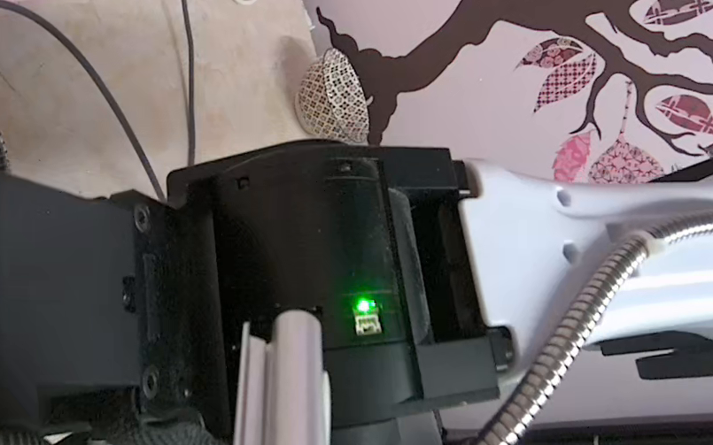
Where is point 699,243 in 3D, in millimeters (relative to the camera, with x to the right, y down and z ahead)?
(113, 6, 221)

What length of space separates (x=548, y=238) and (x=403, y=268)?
0.05 m

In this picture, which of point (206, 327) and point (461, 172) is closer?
point (206, 327)

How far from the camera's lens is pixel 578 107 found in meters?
0.79

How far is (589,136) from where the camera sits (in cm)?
79.1

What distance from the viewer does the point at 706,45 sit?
0.73 metres

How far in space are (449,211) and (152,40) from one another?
0.41 meters

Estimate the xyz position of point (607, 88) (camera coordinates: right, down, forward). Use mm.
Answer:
(299, -156, 776)

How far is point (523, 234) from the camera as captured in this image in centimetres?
18.6

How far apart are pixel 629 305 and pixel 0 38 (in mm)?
383

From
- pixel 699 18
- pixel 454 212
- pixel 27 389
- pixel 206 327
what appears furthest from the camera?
pixel 699 18

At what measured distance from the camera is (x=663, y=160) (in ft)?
2.52

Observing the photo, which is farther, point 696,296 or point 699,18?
point 699,18

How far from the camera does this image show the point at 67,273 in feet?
0.35

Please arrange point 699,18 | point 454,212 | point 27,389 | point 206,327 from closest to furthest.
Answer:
point 27,389 → point 206,327 → point 454,212 → point 699,18

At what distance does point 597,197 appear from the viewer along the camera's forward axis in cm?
20.8

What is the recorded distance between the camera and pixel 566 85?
2.601ft

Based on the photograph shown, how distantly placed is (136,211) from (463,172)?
0.10 m

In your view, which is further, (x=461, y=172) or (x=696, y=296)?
(x=696, y=296)

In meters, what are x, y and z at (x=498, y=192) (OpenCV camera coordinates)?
(0.041, -0.009, 0.187)

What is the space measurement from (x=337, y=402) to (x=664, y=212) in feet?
0.45

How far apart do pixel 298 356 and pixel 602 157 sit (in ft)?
2.50

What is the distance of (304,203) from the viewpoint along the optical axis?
0.16m
